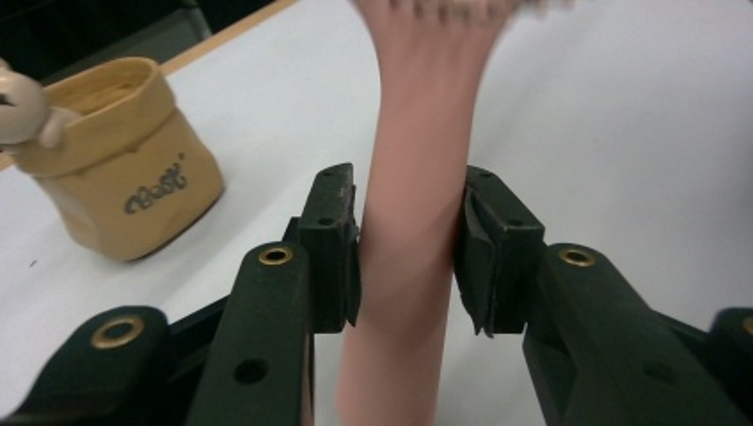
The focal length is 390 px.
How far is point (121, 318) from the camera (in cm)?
6.0
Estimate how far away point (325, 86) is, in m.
0.307
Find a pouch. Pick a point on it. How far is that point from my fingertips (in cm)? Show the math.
Where the fingertips would meet: pixel (411, 235), depth: about 11.2 cm
Pouch: pixel (125, 169), depth: about 17.8 cm
Forward = object depth - fingertip depth = 17.8 - 11.2 = 6.6 cm
Right of the fingertips: about -12.7 cm
Down from the fingertips: about -2.7 cm
Straight-line distance = sqrt(forward^2 + right^2 + down^2) = sqrt(6.6^2 + (-12.7)^2 + (-2.7)^2) = 14.6 cm
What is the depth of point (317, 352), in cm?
15.2
